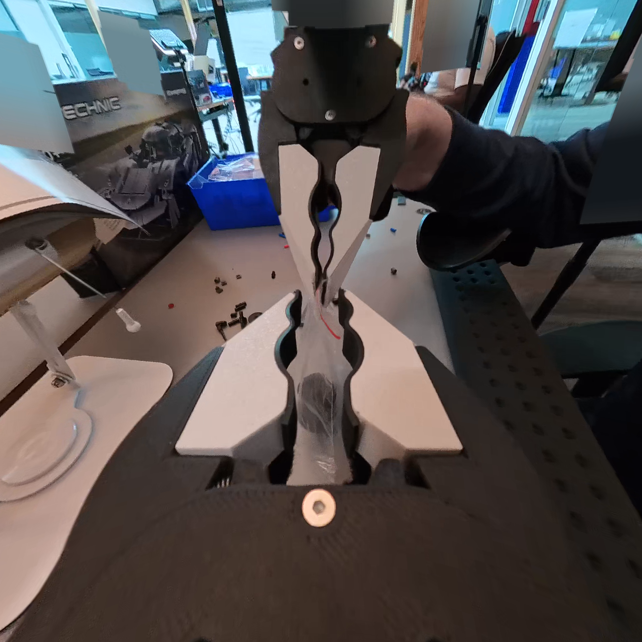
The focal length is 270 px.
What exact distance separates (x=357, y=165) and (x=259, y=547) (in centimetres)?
17.9

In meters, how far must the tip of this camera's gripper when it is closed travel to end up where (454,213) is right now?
0.25

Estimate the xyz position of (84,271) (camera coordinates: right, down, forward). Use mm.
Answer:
(-371, -78, 423)

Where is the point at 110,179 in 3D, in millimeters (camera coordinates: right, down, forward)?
(-328, -220, 419)

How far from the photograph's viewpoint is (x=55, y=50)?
4.52 metres

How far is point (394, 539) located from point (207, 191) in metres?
0.62

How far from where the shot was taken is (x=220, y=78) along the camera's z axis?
10.685 ft

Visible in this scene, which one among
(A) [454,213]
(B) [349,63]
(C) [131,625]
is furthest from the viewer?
(A) [454,213]

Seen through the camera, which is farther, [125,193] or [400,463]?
[125,193]

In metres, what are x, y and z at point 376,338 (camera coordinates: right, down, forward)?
(0.020, 0.006, 0.098)

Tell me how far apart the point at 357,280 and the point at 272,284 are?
0.14m

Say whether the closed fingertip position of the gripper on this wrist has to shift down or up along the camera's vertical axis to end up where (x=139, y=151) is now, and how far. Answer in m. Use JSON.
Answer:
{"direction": "up", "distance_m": 0.275}

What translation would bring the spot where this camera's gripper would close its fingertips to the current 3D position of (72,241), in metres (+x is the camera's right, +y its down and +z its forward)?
(-0.220, -0.055, 0.086)

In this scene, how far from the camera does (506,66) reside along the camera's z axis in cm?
146.5

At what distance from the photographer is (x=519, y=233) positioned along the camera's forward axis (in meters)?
0.34

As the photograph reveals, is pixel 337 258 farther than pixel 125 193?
No

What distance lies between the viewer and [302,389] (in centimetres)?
23.5

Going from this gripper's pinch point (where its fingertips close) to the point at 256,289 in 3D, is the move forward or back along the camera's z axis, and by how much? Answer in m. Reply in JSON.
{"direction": "forward", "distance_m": 0.286}

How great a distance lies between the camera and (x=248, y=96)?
491.9 centimetres

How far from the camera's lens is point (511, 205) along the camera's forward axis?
299 millimetres

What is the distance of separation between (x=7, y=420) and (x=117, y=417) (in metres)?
0.12

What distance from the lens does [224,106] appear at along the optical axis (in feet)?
10.26

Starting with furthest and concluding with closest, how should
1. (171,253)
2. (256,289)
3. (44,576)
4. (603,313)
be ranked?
(603,313)
(171,253)
(256,289)
(44,576)

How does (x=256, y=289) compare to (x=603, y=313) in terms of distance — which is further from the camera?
(x=603, y=313)

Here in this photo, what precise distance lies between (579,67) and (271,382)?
6196 mm

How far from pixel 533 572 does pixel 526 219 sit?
383 millimetres

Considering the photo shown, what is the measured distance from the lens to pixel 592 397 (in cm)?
45.2
